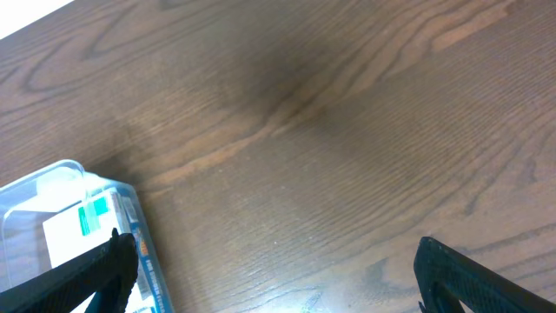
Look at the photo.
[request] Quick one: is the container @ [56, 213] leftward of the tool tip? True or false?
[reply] True.
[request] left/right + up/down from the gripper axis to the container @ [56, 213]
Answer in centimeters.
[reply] Left 28.8 centimeters, down 15.0 centimeters.
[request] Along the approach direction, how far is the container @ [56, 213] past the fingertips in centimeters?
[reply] About 22.7 centimeters.
